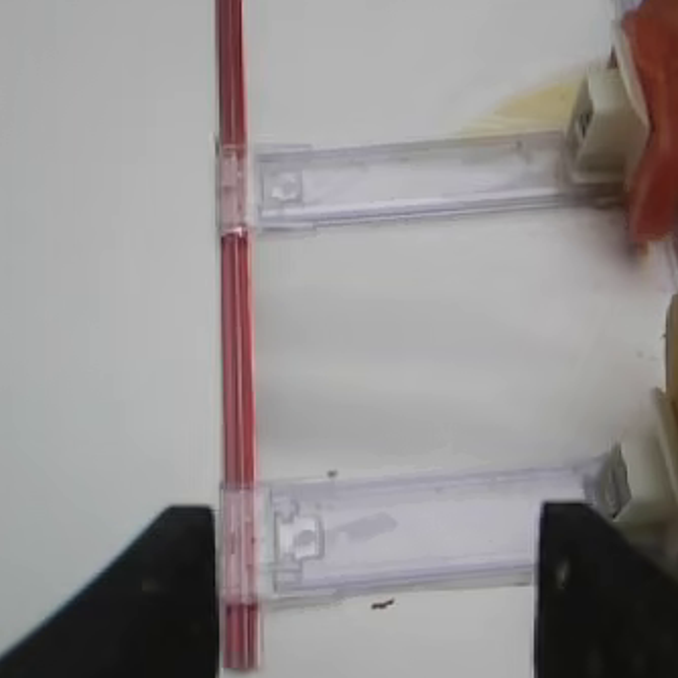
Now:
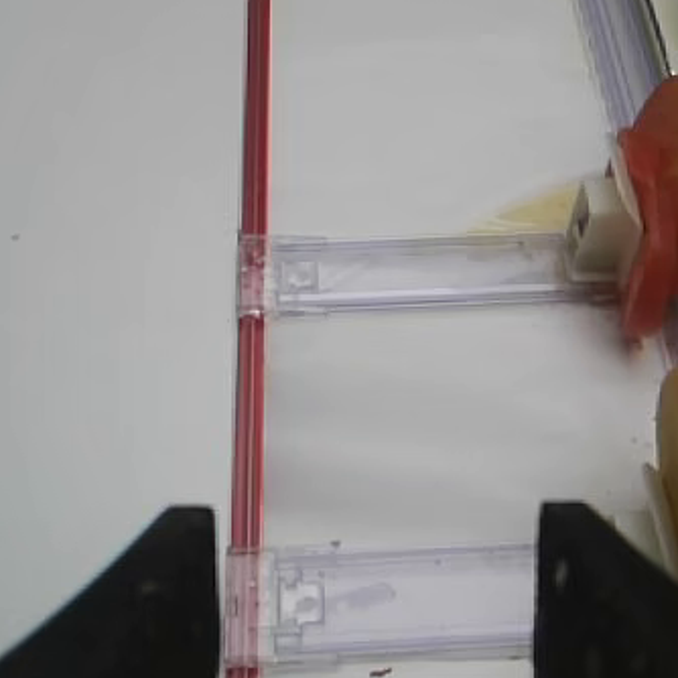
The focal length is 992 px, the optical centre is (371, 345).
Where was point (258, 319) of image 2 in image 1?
[241, 238]
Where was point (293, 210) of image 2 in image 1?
[273, 110]
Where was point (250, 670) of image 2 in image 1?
[249, 607]
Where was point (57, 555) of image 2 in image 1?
[45, 496]
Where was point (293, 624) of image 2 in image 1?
[291, 559]
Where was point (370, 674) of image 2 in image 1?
[372, 607]
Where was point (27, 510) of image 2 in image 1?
[10, 450]
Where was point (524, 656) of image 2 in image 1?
[529, 583]
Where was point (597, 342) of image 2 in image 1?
[601, 248]
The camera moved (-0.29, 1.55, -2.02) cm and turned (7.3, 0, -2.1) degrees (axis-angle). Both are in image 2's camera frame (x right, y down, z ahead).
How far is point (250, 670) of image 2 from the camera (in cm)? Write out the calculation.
Same point in image 1: (249, 607)
Lens distortion: small
Corrected for the turn = (249, 607) rotated by (-7.3, 0, 2.1) degrees = (231, 743)
Shift in y = 743 - 670 = 73 px
Pixels from centre = 743 - 345 = 398 px
Depth = (focal length · move down - pixels from centre · move ahead) / shift = (992 · 1.55 - 398 · (-2.02)) / 73 = (1537.6 - (-803.96)) / 73 = 2341.56 / 73 = 32.1 cm
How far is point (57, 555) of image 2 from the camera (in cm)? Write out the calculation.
Same point in image 1: (45, 496)
Lens distortion: small
Corrected for the turn = (45, 496) rotated by (-7.3, 0, 2.1) degrees = (28, 616)
Shift in y = 616 - 555 = 61 px
Pixels from centre = 616 - 345 = 271 px
Depth = (focal length · move down - pixels from centre · move ahead) / shift = (992 · 1.55 - 271 · (-2.02)) / 61 = (1537.6 - (-547.42)) / 61 = 2085.02 / 61 = 34.2 cm
